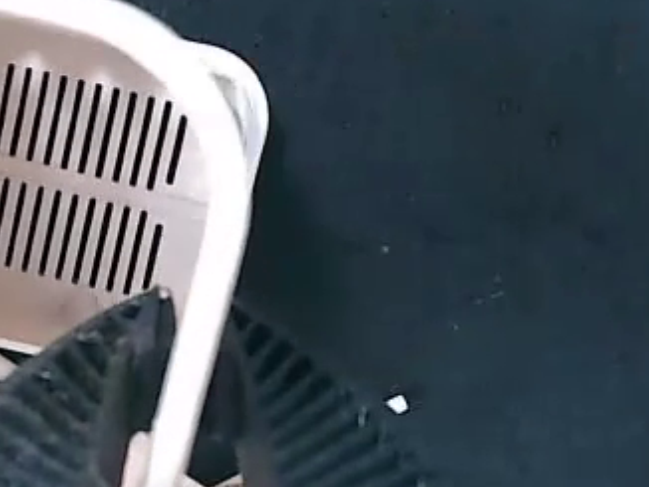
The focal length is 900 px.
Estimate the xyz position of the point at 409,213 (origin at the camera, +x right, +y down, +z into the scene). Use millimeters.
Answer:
(23, -8, 245)

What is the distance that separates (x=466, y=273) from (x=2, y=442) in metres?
0.17

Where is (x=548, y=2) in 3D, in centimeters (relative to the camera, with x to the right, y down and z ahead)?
(6.0, -6.5, 24.4)

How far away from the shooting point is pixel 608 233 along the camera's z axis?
24.9cm

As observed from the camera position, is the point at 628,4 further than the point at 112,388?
Yes

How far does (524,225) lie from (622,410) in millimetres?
56

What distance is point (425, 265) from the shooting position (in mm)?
246

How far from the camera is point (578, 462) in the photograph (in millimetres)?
253

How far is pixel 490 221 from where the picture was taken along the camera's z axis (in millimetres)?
246

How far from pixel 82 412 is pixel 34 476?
12 mm

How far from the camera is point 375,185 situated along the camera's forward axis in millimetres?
243

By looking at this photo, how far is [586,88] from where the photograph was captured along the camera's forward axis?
0.809 ft

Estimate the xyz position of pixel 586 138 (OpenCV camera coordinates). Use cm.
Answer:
(7.0, -2.8, 24.7)

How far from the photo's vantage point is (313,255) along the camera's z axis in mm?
243

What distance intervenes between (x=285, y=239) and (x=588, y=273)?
81 mm

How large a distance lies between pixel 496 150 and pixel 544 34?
0.03 meters

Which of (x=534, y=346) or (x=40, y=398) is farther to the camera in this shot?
(x=534, y=346)

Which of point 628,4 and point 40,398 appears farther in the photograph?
point 628,4

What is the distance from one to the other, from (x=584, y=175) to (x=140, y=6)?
5.00 inches

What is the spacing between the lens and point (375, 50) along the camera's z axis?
24.1 cm

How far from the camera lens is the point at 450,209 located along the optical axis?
0.24 meters
